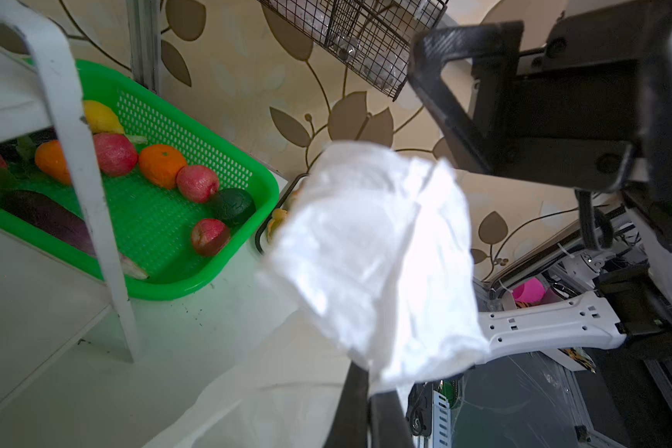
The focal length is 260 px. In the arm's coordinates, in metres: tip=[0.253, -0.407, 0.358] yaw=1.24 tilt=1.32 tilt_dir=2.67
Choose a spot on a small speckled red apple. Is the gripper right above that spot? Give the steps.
Small speckled red apple: at (210, 234)
Where the gripper would land: below the image
Error right in the image ≈ -0.126 m
Error up in the image ≈ 0.241 m
Image right, in the arm's axes = (cos(yaw), sin(yaw)) = (cos(1.24), sin(1.24)) = (0.325, 0.946)
Image up, in the arm's axes = (-sin(yaw), cos(yaw)) = (-0.946, 0.325)
Move = error right × image right + error up × image up = -0.126 × (0.325, 0.946) + 0.241 × (-0.946, 0.325) = (-0.269, -0.041) m
New position = tip + move = (0.253, -0.407) + (-0.269, -0.041) = (-0.016, -0.448) m
Distance to move = √((-0.269)² + (-0.041)²) = 0.272 m
Lined up (within 0.02 m)? 0.272 ≥ 0.02, so no
